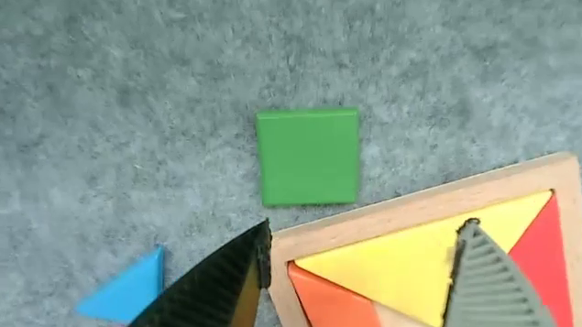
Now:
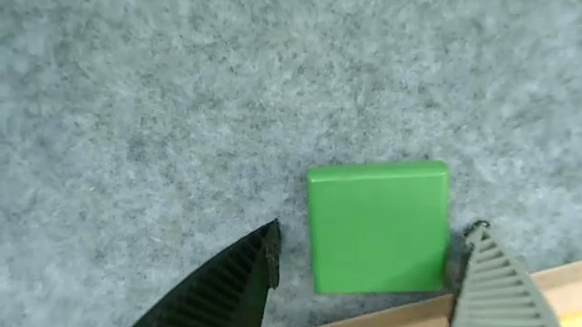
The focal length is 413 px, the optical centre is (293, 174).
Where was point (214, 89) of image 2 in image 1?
[185, 51]
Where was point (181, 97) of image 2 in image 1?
[160, 57]
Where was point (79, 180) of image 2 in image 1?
[78, 121]
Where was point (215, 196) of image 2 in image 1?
[184, 133]
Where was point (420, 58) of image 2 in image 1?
[333, 32]
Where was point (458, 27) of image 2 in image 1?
[358, 10]
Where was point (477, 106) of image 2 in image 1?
[374, 67]
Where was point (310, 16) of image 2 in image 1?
[254, 0]
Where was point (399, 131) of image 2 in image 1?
[320, 85]
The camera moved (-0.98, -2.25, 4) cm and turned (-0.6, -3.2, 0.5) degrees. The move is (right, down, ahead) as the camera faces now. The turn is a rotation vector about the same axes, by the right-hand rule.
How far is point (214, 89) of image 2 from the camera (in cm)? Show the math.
Same point in image 1: (185, 51)
Lens distortion: small
With the camera's turn undone = (185, 51) rotated by (0.6, 3.2, -0.5) degrees = (208, 49)
Disparity in y = 49 − 89 = -40 px
Pixels from centre = 49 − 174 = -125 px
Depth = (focal length × move down − pixels from centre × move ahead) / disparity = (413 × (-2.25) − (-125) × 4) / (-40) = (-929.25 − (-500)) / (-40) = -429.25 / (-40) = 10.7 cm
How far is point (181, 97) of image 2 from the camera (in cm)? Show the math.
Same point in image 1: (160, 57)
Lens distortion: small
With the camera's turn undone = (160, 57) rotated by (0.6, 3.2, -0.5) degrees = (184, 55)
Disparity in y = 55 − 97 = -42 px
Pixels from centre = 55 − 174 = -119 px
Depth = (focal length × move down − pixels from centre × move ahead) / disparity = (413 × (-2.25) − (-119) × 4) / (-42) = (-929.25 − (-476)) / (-42) = -453.25 / (-42) = 10.8 cm
